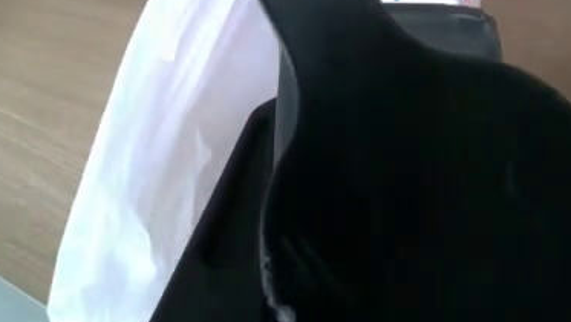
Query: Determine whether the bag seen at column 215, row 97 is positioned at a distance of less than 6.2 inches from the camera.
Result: no
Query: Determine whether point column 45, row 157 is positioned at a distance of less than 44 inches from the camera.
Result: yes
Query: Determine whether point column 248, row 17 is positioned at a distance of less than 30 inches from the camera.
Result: yes
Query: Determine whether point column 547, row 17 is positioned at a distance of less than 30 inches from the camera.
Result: yes
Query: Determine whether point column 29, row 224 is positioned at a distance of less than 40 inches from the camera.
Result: yes
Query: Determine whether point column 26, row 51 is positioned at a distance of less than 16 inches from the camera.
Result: no
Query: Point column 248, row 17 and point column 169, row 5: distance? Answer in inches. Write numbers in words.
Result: three inches
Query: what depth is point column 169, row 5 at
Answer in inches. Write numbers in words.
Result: twelve inches
